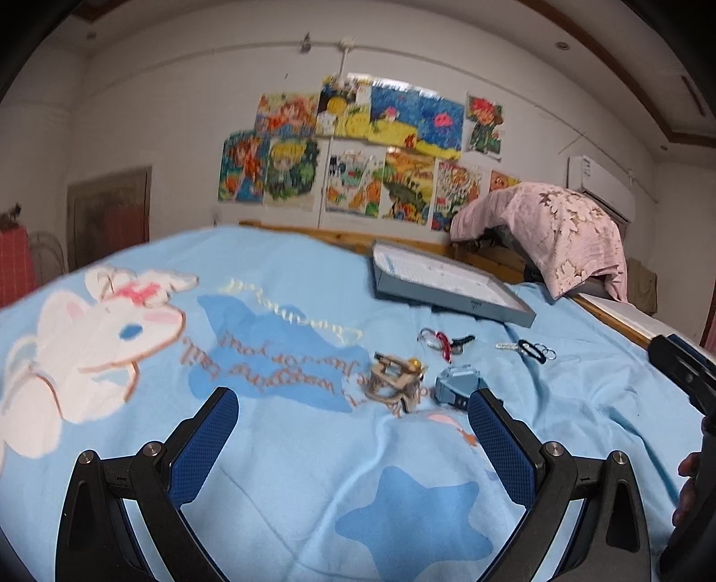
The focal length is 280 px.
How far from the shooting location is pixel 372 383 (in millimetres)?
271

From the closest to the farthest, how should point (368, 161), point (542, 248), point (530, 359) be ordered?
point (530, 359), point (542, 248), point (368, 161)

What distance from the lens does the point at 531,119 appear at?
1.099 meters

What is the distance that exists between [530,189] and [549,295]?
1.323 feet

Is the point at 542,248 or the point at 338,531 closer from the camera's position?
the point at 338,531

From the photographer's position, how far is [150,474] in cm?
4.9

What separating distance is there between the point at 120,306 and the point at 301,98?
1.335 meters

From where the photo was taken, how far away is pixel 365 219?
4.263ft

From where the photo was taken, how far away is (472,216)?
110.3 cm

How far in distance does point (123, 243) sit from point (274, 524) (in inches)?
71.93

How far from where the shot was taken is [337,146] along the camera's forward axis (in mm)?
1154

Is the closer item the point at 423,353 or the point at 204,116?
the point at 423,353

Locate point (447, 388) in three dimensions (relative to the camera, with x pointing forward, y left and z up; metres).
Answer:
(0.273, -0.099, -0.080)

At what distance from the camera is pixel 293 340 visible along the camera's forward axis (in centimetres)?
30.2

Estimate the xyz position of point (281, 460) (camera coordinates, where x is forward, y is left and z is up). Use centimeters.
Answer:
(15.5, 4.7, -9.5)

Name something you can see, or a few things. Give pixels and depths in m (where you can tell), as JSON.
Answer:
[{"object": "watch", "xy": [457, 385], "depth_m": 0.281}, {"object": "bracelet", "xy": [396, 378]}]

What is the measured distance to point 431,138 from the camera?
115.8cm

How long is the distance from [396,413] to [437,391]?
0.067 metres
